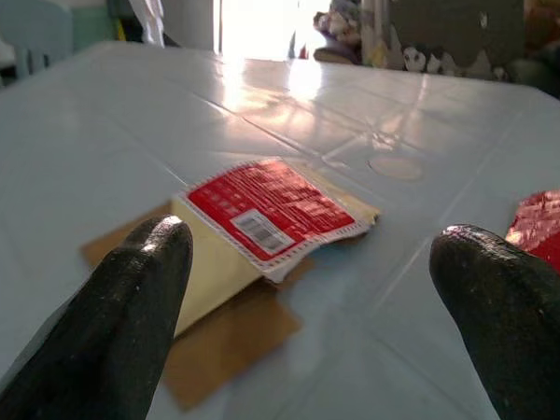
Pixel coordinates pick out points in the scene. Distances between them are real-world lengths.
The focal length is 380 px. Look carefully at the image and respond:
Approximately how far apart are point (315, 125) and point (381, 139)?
69 millimetres

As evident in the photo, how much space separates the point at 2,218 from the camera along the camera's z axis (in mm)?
222

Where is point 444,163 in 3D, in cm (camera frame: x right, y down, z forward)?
(15.4, -4.3, 35.1)

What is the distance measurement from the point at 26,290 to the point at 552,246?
0.266 metres

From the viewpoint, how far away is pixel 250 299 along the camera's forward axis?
180mm

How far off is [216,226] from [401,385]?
0.119 m

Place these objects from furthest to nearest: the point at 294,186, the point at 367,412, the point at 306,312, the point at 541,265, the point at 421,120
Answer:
the point at 421,120, the point at 294,186, the point at 306,312, the point at 367,412, the point at 541,265

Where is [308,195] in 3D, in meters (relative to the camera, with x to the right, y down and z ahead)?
(0.018, -0.009, 0.242)

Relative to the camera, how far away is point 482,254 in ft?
0.270

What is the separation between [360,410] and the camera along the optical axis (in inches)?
5.79

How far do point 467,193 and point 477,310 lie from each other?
25.4 cm

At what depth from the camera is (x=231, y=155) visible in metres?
0.321

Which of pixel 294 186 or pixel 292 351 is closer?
pixel 292 351

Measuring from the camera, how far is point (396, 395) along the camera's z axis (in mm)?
153

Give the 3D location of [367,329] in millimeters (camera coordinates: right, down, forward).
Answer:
(41, 56, 180)

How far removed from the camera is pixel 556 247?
0.199m

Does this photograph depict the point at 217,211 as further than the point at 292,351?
Yes

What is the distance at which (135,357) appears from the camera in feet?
0.224

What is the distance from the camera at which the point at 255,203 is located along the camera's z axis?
22.5 cm

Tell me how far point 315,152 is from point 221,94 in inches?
6.71

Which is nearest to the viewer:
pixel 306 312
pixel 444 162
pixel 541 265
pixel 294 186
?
pixel 541 265

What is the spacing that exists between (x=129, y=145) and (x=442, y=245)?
0.933 feet

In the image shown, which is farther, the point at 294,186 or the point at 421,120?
the point at 421,120
